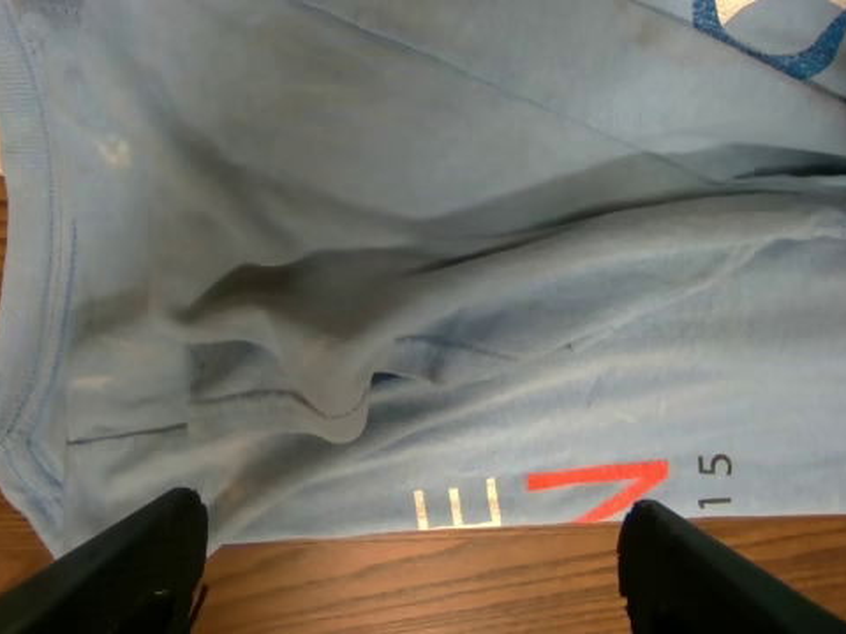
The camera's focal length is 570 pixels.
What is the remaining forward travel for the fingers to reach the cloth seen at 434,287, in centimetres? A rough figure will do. 10 centimetres.
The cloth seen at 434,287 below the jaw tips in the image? No.
